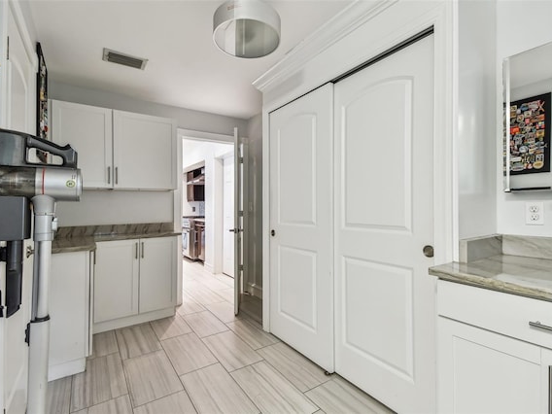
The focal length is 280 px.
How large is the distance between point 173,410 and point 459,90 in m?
2.33

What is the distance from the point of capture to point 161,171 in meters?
3.20

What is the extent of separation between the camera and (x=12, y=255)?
2.76ft

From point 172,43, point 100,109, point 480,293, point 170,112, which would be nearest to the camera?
point 480,293

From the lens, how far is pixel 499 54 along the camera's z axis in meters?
1.60

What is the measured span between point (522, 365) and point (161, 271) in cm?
298

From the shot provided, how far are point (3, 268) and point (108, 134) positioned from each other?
2.06 m

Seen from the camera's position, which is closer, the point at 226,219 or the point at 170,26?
the point at 170,26

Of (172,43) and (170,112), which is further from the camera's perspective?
(170,112)

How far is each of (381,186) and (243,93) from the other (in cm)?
222

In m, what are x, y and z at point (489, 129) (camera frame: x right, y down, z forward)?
(1.17, -0.42, 1.56)

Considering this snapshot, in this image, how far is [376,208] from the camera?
1.72 m

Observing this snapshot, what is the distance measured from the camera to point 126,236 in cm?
291

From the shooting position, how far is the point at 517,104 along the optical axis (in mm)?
1515

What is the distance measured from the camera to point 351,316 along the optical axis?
6.19 feet

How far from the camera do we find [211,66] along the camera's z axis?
2.62m

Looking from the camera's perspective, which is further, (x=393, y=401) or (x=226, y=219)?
(x=226, y=219)

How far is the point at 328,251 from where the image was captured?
80.2 inches

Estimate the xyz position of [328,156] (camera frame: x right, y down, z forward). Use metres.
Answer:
(0.38, -0.36, 2.02)

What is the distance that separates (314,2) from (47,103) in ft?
7.46

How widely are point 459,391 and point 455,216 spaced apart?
738 millimetres

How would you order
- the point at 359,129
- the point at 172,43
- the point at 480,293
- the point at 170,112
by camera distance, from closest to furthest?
the point at 480,293 < the point at 359,129 < the point at 172,43 < the point at 170,112

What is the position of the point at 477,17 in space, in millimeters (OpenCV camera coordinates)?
(1038, -973, 1458)
